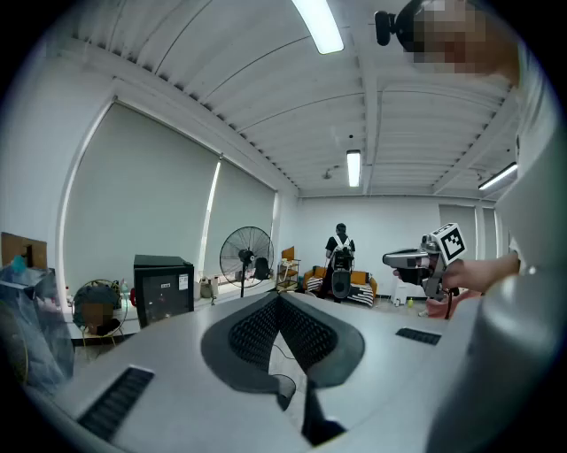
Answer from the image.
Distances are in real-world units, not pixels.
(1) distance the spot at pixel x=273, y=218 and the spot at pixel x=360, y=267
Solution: I get 2568 mm.
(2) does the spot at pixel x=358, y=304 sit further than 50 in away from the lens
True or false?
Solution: True.
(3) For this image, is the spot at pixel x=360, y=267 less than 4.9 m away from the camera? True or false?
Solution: True.
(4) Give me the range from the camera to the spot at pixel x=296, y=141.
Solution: The depth is 1992 mm.
